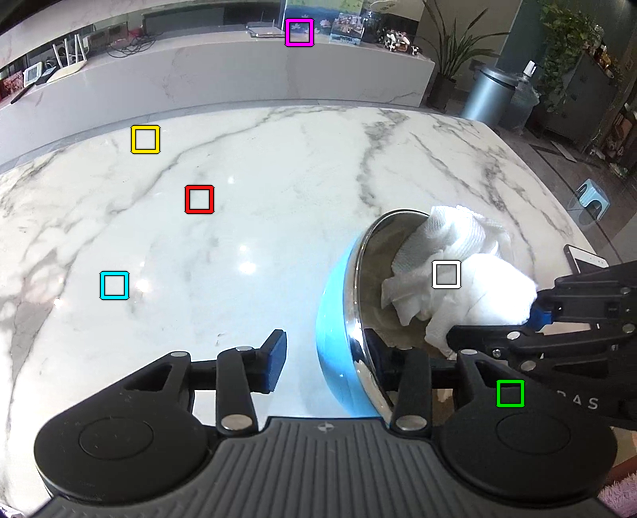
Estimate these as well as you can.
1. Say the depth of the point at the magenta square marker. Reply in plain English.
The depth at the point at the magenta square marker is 112.4 centimeters.
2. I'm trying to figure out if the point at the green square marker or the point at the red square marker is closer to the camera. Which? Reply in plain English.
In the depth comparison of the point at the green square marker and the point at the red square marker, the closer one is the point at the green square marker.
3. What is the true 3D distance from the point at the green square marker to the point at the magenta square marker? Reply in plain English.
The distance separating the point at the green square marker and the point at the magenta square marker is roughly 159.2 centimeters.
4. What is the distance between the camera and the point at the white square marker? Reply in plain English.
Measured from the camera, the point at the white square marker is 16.2 centimeters away.
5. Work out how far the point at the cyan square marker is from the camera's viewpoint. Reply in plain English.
Along the camera's viewing axis, the point at the cyan square marker is 19.6 centimeters out.
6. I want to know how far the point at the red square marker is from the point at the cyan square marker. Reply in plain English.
Going straight from the point at the red square marker to the point at the cyan square marker covers 11.3 centimeters.
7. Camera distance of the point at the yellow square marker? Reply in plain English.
Along the camera's viewing axis, the point at the yellow square marker is 30.5 centimeters out.
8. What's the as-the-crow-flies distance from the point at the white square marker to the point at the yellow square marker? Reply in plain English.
Between the point at the white square marker and the point at the yellow square marker, the distance is 37.0 centimeters.
